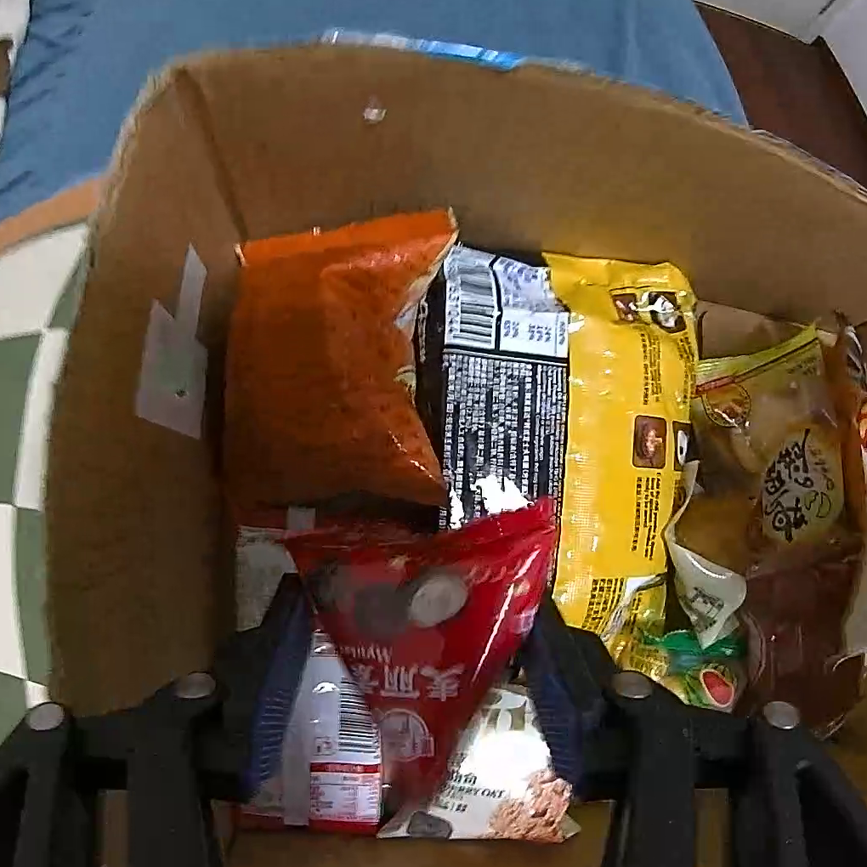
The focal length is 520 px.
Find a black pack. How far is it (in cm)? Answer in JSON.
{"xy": [497, 389], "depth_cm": 15.8}
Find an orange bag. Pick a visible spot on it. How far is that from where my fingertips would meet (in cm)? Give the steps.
Where the fingertips would meet: at (405, 582), depth ≈ 13.1 cm
Orange bag: at (328, 366), depth ≈ 13.8 cm
Forward = object depth - fingertip depth = 13.8 - 13.1 = 0.7 cm
Right of the fingertips ≈ -2.1 cm
Down from the fingertips ≈ -5.6 cm
Distance = √(forward² + right² + down²) = √(0.7² + (-2.1)² + (-5.6)²) = 6.0 cm
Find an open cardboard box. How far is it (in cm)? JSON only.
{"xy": [135, 485], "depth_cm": 11.4}
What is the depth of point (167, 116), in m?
0.094
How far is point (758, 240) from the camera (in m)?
0.149
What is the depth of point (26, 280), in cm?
19.6
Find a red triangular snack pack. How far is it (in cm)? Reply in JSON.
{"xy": [432, 636], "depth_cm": 10.1}
